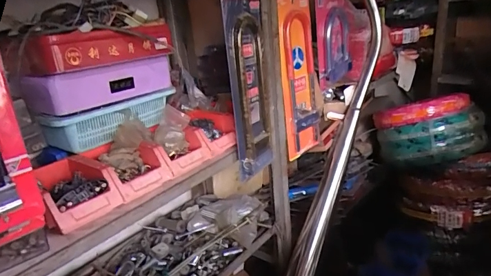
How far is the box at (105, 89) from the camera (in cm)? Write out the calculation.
Edge pixels: (23, 99), (170, 76)
Real size ≈ 29.3 cm
Size in pixels = sqrt((170 - 23)^2 + (99 - 76)^2) = 149 px
Focal length ≈ 380 px
Distance from the camera = focal length * real size / size in pixels = 380 * 29.3 / 149 = 74.7 cm
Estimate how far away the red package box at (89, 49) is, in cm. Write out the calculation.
Edge pixels: (25, 57), (172, 39)
Real size ≈ 28.1 cm
Size in pixels = sqrt((172 - 25)^2 + (57 - 39)^2) = 148 px
Distance from the camera = focal length * real size / size in pixels = 380 * 28.1 / 148 = 72.1 cm
